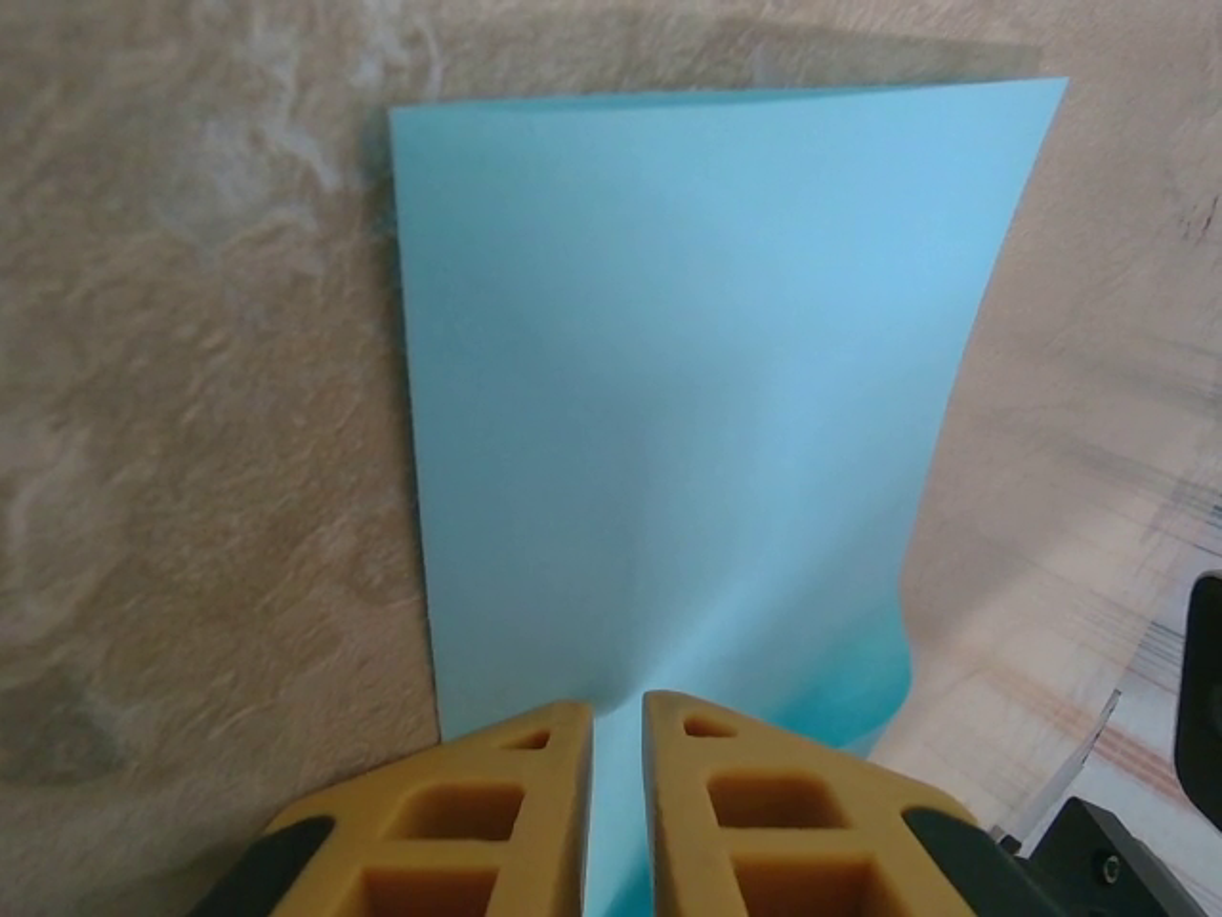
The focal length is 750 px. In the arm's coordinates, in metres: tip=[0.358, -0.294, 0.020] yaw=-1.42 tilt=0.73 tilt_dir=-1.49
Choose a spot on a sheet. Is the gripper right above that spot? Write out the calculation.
Sheet: pixel (705, 383)
Spot straight below the gripper: (602, 719)
Gap right in the image: about 0.014 m
Gap up in the image: about 0.043 m
Image right, in the arm's axes = (cos(yaw), sin(yaw)) = (cos(-1.42), sin(-1.42)) = (0.150, -0.989)
Image up, in the arm's axes = (-sin(yaw), cos(yaw)) = (0.989, 0.150)
Move = gap right * image right + gap up * image up = 0.014 * (0.150, -0.989) + 0.043 * (0.989, 0.150) = (0.045, -0.007) m
Target = tip + move = (0.358, -0.294) + (0.045, -0.007) = (0.403, -0.301) m
Distance to move = sqrt(0.045^2 + (-0.007)^2) = 0.046 m
Lined up (within 0.02 m)? 0.046 >= 0.02, so no
